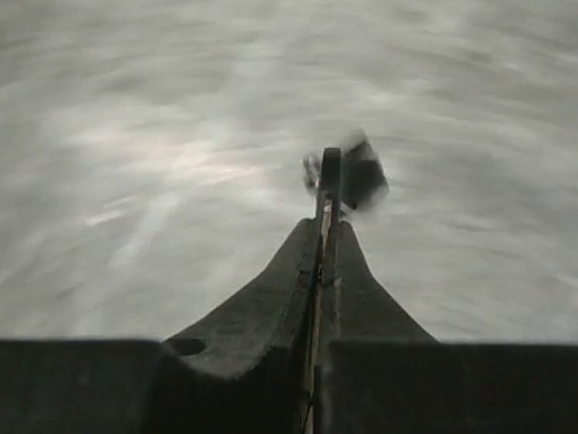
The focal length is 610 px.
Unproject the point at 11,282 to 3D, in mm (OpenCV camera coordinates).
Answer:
(-174, 40, 407)

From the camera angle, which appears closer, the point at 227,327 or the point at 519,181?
the point at 227,327

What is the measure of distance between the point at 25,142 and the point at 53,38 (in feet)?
0.215

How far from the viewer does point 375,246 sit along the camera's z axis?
1.150 feet

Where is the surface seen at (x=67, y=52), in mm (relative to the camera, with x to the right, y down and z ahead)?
(-126, -94, 353)

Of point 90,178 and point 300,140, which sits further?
point 90,178

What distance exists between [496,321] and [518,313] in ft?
0.043

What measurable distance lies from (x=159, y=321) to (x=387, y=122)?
0.188 m

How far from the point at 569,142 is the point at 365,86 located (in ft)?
0.371

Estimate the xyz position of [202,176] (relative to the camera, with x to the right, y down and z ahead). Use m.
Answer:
(-0.049, -0.024, 0.359)

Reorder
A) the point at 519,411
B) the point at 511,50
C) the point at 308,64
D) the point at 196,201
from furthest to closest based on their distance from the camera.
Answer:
1. the point at 196,201
2. the point at 308,64
3. the point at 511,50
4. the point at 519,411

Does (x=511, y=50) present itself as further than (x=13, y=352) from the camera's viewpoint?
Yes

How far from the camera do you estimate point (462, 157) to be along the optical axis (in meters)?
0.325

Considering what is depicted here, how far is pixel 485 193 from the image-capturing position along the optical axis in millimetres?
329

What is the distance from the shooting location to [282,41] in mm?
326

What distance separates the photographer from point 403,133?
0.328 meters

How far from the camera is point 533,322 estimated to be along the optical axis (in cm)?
34.5

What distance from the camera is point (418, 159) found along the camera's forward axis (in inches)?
13.01

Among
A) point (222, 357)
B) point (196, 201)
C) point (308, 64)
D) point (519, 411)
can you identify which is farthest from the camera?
point (196, 201)

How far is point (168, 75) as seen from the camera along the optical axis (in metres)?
0.345

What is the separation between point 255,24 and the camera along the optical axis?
12.83 inches

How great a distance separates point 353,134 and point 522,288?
0.130m

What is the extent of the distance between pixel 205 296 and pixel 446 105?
183mm
